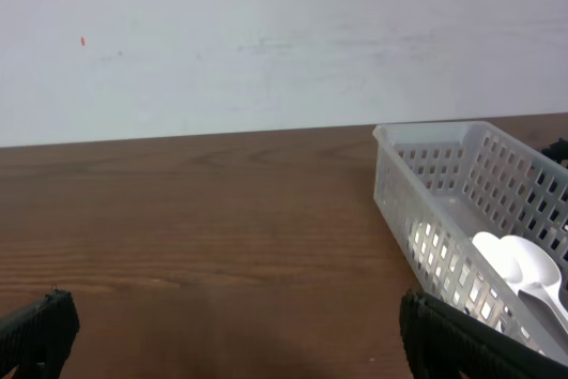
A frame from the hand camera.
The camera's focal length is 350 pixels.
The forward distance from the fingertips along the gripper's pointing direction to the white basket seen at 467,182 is 0.29 m.
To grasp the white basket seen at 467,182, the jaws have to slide right.
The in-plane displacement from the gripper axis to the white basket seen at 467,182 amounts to 0.27 m to the right and 0.10 m down.
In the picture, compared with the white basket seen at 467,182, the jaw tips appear lower.
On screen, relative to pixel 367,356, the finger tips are higher.
